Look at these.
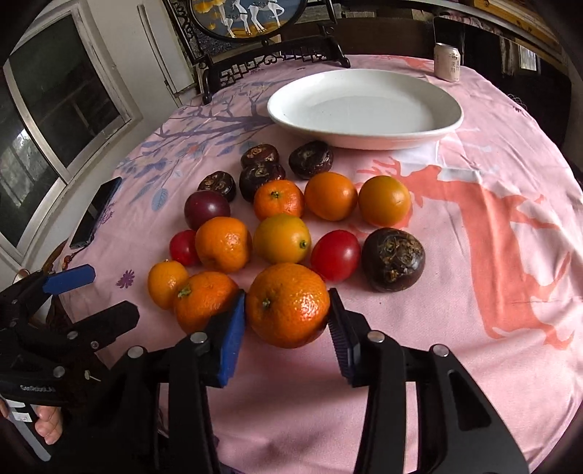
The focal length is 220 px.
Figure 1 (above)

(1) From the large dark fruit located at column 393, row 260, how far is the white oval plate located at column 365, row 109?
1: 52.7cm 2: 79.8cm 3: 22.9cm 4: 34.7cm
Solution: 3
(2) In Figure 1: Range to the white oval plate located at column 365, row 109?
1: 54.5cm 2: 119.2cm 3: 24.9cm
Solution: 3
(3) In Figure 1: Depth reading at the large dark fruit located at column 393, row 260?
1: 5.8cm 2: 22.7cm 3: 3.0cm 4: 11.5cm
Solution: 4
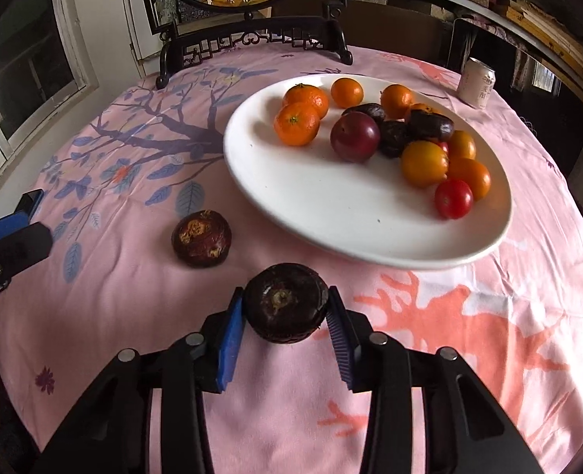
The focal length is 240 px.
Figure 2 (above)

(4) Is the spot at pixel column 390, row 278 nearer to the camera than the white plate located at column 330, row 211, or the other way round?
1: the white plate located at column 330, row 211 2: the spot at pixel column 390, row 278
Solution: 2
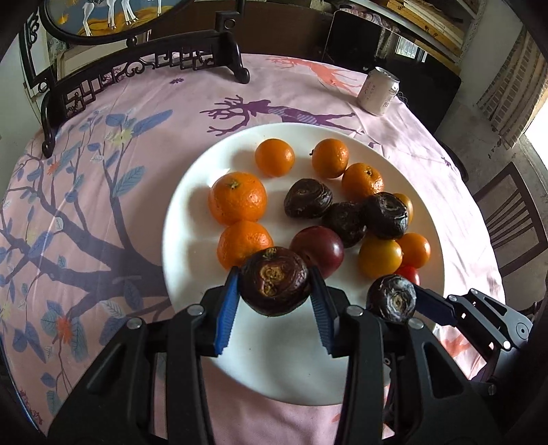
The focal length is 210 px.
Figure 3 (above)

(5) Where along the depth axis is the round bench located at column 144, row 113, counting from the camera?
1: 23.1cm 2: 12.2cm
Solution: 1
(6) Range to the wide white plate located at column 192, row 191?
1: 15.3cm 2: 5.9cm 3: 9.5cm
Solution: 1
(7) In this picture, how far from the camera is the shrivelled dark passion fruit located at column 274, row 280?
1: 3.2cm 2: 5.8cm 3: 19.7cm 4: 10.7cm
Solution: 4
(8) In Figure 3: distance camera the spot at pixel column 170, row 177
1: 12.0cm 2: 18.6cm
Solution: 2
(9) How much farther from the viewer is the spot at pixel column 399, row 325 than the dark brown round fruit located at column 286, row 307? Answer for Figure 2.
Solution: 2.2cm
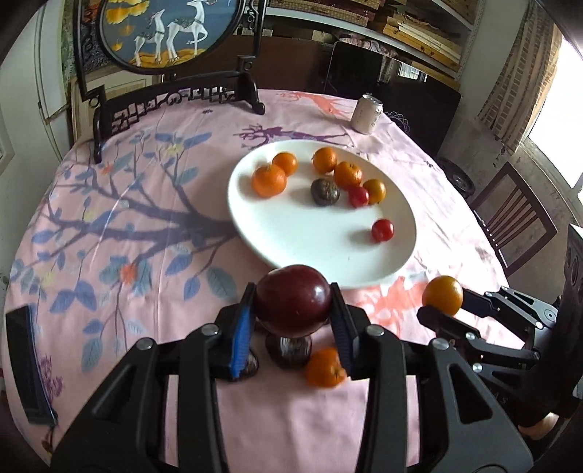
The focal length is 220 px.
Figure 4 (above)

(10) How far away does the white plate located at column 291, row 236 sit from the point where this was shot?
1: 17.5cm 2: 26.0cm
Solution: 2
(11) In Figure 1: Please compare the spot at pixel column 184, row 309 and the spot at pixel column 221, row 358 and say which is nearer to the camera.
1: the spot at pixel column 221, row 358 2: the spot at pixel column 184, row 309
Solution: 1
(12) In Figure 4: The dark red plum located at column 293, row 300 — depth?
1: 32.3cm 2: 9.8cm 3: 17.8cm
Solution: 2
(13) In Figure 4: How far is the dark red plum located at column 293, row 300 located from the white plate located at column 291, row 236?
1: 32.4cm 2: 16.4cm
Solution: 2
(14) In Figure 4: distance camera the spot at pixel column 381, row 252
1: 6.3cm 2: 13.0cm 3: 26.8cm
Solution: 3
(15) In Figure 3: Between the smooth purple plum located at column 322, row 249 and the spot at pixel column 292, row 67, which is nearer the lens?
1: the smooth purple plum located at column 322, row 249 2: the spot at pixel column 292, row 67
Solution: 1
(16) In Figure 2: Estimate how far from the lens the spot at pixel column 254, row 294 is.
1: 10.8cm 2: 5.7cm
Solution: 1
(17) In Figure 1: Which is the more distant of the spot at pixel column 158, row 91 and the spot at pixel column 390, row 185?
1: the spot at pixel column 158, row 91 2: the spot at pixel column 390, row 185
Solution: 1
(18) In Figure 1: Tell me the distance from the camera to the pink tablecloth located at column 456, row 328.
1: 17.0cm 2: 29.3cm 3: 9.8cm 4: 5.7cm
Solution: 3
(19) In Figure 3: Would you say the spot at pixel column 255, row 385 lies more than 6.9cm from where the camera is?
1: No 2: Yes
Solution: 2
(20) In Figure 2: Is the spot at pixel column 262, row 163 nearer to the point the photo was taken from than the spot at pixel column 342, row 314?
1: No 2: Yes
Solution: 1
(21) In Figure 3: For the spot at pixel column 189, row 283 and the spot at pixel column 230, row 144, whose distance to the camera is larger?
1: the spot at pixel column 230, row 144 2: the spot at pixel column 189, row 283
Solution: 1
